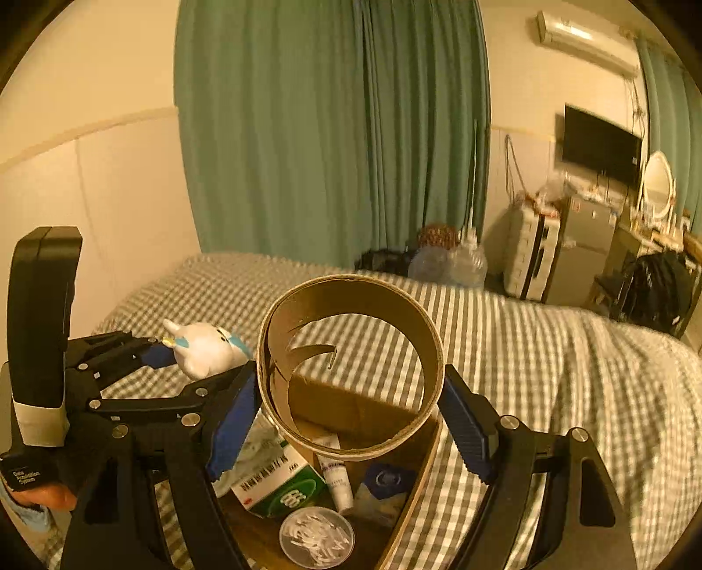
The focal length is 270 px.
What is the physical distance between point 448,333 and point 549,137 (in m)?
2.05

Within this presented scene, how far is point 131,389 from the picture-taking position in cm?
35.3

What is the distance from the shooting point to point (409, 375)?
37.6cm

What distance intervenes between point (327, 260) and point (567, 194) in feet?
5.61

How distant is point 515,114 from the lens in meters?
1.41

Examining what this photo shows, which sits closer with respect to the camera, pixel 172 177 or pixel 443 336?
pixel 443 336

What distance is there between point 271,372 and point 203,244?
2.905ft

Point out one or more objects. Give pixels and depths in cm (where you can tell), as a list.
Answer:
- tape roll [351,364]: 40.7 cm
- half-filled cardboard box [420,460]

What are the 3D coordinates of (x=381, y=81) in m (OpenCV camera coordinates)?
(0.273, -1.788, 1.732)

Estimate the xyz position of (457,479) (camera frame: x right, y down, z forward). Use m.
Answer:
(0.127, 0.213, 0.243)

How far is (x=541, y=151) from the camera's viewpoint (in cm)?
143.6

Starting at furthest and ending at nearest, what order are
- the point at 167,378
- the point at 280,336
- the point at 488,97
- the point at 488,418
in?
the point at 488,97
the point at 167,378
the point at 280,336
the point at 488,418

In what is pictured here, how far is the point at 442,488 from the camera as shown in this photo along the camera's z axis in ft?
0.78

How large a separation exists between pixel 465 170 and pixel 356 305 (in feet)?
7.28

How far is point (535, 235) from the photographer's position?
137.5cm

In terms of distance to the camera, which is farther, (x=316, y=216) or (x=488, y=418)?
(x=316, y=216)

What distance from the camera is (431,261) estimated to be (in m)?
1.76

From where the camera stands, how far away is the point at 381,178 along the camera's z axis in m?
2.16
